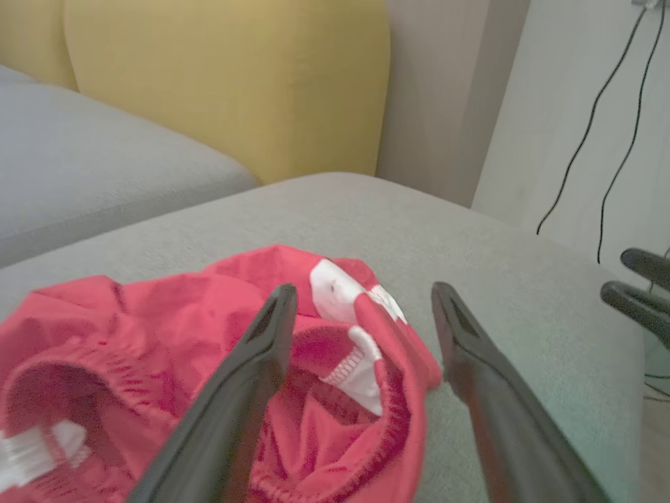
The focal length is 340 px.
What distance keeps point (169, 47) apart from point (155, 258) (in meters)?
0.678

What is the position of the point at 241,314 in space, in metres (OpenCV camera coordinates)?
(-0.049, 0.033, 0.183)

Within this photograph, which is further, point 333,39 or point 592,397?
point 333,39

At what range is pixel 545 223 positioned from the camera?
0.901 m

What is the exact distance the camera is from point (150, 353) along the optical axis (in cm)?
16.7

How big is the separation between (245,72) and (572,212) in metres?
0.846

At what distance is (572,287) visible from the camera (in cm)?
34.1

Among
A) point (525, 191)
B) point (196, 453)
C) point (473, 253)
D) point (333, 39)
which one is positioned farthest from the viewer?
point (525, 191)

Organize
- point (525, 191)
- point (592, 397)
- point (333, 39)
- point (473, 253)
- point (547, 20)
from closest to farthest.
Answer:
point (592, 397) < point (473, 253) < point (333, 39) < point (547, 20) < point (525, 191)

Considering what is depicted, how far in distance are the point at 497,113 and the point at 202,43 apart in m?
0.710

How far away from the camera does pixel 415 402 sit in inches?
4.35

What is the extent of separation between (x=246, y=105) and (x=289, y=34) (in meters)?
0.154

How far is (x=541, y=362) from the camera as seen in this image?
245 millimetres

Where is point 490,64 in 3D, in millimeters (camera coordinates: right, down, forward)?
(341, -411, 733)

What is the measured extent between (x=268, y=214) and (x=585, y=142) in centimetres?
81.5

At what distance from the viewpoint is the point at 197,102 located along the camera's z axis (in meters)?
0.771

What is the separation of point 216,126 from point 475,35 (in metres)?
0.555

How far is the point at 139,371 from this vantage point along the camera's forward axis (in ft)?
0.513

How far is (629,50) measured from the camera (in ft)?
2.224

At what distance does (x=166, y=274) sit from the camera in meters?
0.288

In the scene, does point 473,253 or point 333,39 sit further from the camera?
point 333,39

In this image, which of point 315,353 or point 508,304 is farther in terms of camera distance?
point 508,304

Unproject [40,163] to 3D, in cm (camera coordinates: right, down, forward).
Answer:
(-43.4, -12.9, 52.7)
